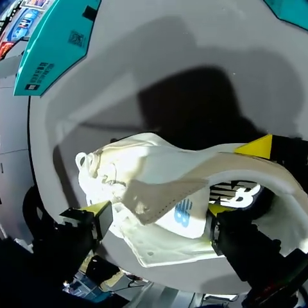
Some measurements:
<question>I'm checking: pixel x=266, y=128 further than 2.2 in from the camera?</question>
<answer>yes</answer>
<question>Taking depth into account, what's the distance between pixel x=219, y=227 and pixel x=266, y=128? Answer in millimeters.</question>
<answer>128 mm</answer>
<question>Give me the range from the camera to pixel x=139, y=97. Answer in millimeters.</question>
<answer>185 mm</answer>
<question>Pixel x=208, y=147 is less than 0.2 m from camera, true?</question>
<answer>yes</answer>
